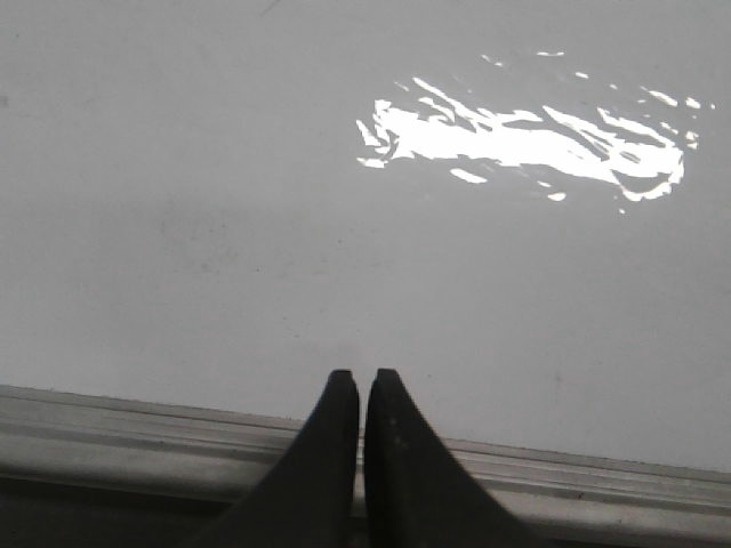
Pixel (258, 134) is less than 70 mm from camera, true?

No.

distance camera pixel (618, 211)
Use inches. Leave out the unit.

7.0

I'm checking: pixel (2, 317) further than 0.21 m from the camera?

No.

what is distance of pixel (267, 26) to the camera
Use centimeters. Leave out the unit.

17.6

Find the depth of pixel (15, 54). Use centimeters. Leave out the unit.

16.5

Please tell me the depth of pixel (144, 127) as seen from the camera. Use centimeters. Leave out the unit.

16.5

